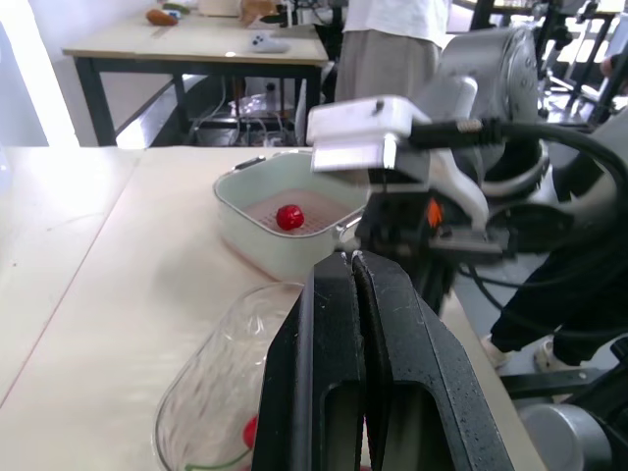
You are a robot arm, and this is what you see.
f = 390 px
Camera distance of the colander at [257, 229] (millimetres)? A rough figure will do. 358 mm.
For this image, is the spot at [360, 135] less than 320 mm away from the camera? Yes.
Compared with the spot at [95, 201], is the spot at [90, 250] closer to the camera? Yes.
For this image, determine the depth of the spot at [402, 290]. I need it in millimetres. A rough figure will do. 71 mm.
Looking at this photo, what's the depth of the spot at [388, 293] (millimetres)? A rough figure will do. 70 mm.
